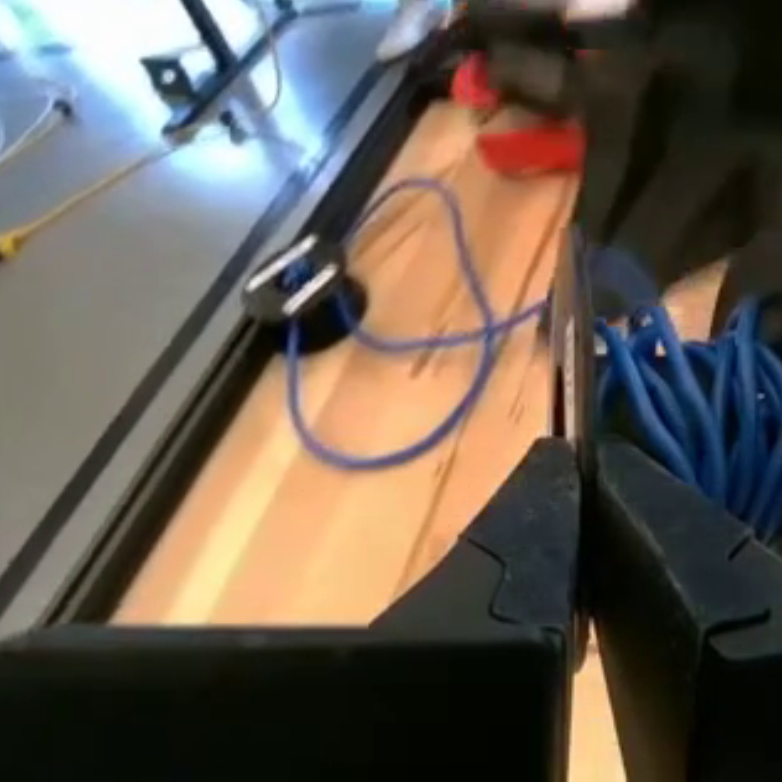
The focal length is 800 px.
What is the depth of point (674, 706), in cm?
6.7
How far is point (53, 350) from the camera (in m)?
2.189
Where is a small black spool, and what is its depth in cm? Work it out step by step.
Location: (298, 300)
Opposite edges: (263, 325), (347, 273)
Size in pixels = sqrt((347 - 263)^2 + (325 - 273)^2) = 99 px
True size: about 5.7 cm
Distance = focal length * true size / size in pixels = 800 * 5.7 / 99 = 46.1 cm
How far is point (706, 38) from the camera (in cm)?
22.8
